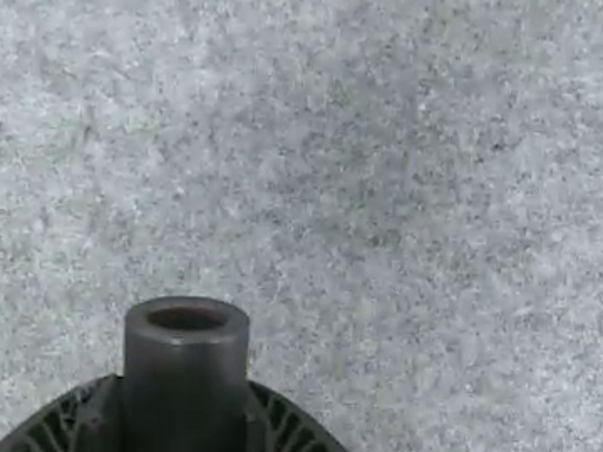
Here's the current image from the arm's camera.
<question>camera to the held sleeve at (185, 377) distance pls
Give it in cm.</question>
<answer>11.6 cm</answer>
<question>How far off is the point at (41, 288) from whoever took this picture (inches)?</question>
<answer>9.8 in</answer>
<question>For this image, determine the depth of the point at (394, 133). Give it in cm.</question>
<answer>27.5 cm</answer>
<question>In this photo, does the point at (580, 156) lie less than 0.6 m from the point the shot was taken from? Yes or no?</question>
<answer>yes</answer>
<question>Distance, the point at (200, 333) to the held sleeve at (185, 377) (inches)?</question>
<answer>0.3 in</answer>
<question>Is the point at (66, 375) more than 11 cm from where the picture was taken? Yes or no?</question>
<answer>yes</answer>
